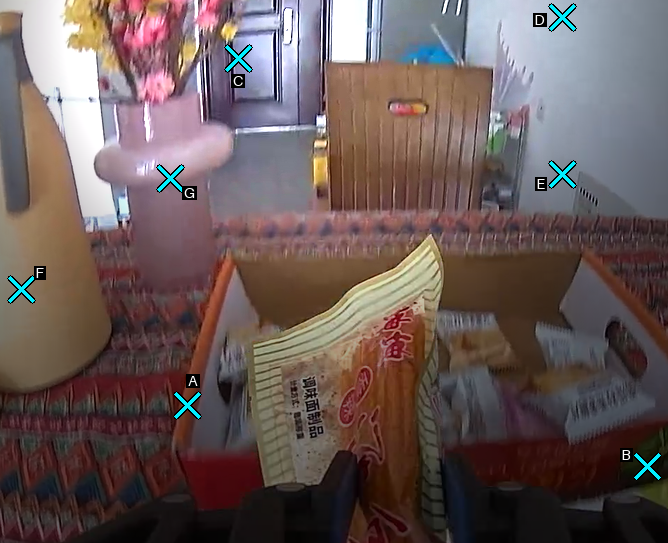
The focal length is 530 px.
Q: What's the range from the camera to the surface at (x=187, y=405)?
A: 27.9 cm.
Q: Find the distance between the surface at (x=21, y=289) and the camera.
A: 36.7 cm.
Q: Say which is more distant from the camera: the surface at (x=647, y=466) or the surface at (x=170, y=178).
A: The surface at (x=170, y=178).
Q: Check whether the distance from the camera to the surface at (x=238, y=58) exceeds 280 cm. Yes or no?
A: Yes.
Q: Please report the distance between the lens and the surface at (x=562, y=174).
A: 170.2 cm.
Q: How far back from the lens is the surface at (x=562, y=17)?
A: 160.8 cm.
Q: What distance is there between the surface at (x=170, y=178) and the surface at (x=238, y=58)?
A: 447.2 cm.
